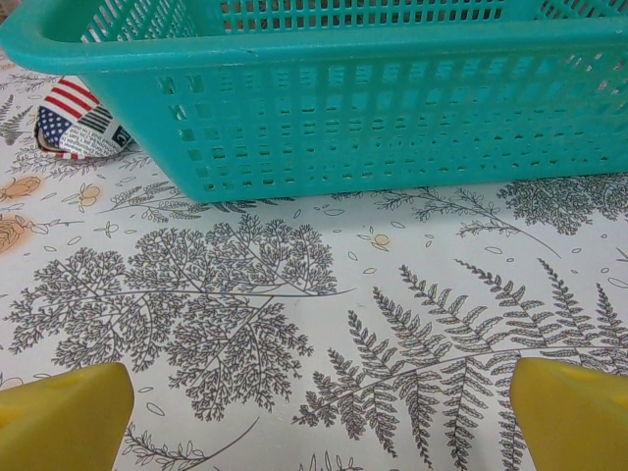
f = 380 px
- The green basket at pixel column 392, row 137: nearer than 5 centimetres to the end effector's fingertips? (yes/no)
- no
